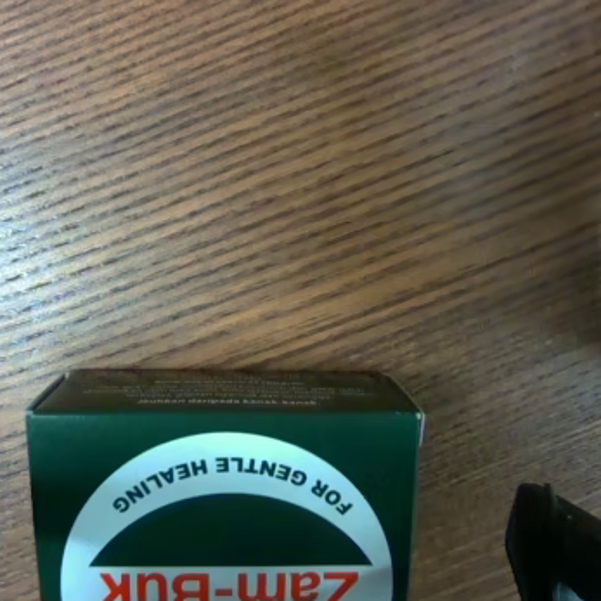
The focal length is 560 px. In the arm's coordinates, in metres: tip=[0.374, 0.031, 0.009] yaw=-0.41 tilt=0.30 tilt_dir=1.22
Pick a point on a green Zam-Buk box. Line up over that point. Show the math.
Green Zam-Buk box: pixel (224, 482)
Where the gripper would land: (248, 511)
Gap right in the picture ≈ -0.004 m
Gap up in the picture ≈ 0.007 m
Picture right, in the arm's axes = (cos(yaw), sin(yaw)) = (cos(-0.41), sin(-0.41)) = (0.917, -0.399)
Picture up, in the arm's axes = (-sin(yaw), cos(yaw)) = (0.399, 0.917)
Move = gap right · picture right + gap up · picture up = -0.004 · (0.917, -0.399) + 0.007 · (0.399, 0.917) = (-0.001, 0.008) m
New position = tip + move = (0.374, 0.031) + (-0.001, 0.008) = (0.373, 0.039) m
Length of the move = √((-0.001)² + 0.008²) = 0.008 m
Lined up before the move (within 0.02 m)? 0.008 < 0.02, so yes
